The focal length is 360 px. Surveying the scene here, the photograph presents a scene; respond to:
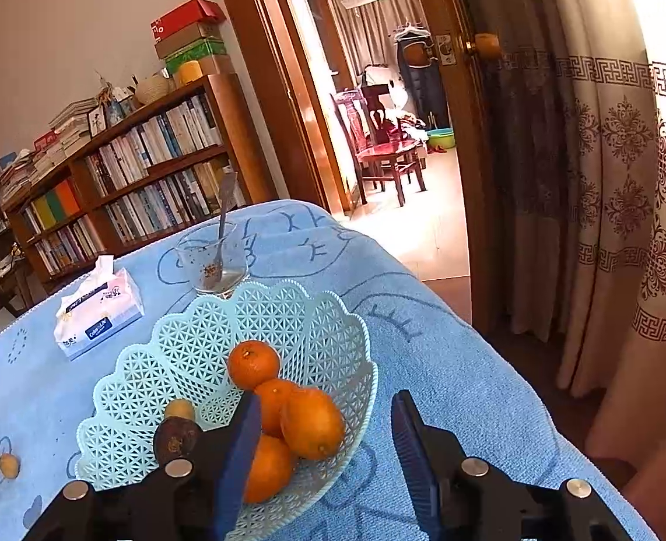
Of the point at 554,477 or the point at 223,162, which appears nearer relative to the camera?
the point at 554,477

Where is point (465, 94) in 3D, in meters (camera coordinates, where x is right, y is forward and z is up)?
(0.227, 0.541, 0.310)

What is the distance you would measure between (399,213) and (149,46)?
1.985 m

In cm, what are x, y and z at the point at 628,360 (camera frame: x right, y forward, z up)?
(55.3, 48.3, -14.7)

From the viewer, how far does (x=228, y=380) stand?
27.6cm

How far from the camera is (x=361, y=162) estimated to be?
2828mm

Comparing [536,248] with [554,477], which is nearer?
[554,477]

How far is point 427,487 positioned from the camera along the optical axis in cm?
7.0

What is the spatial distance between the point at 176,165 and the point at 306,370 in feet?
4.088

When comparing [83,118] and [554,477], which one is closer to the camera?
[554,477]

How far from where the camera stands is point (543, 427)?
0.149 m

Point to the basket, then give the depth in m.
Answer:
(188, 348), 0.283 m

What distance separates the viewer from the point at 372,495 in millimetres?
164

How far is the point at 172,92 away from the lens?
42.28 inches

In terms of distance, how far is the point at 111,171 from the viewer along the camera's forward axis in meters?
1.342

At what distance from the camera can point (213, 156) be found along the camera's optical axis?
122.9cm

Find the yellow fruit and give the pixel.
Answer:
[7, 465]

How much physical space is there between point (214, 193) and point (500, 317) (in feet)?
3.668

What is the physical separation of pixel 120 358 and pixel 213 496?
23.7 centimetres
